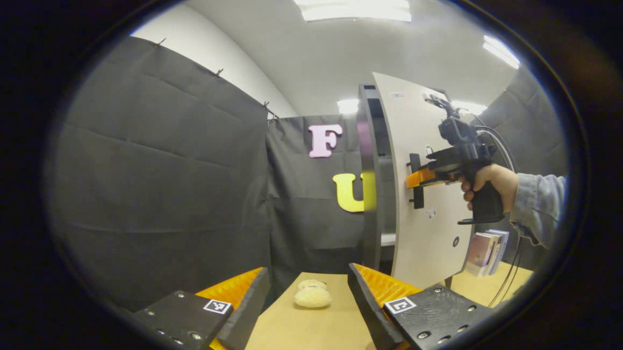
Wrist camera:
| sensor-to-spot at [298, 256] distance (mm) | 911 |
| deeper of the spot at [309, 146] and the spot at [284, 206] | spot at [309, 146] |
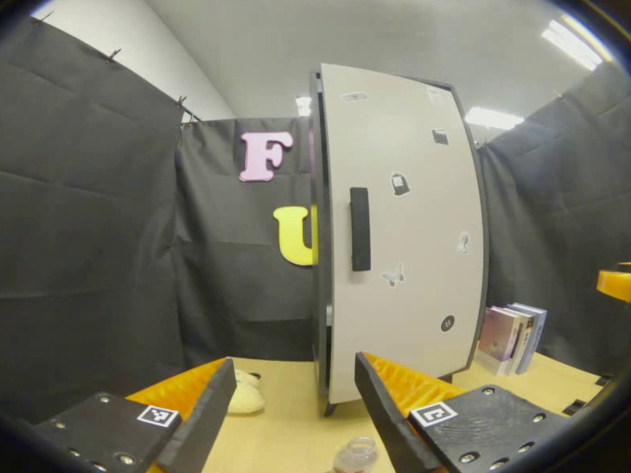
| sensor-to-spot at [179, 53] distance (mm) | 1257 |
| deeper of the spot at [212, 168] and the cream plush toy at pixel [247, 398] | spot at [212, 168] |
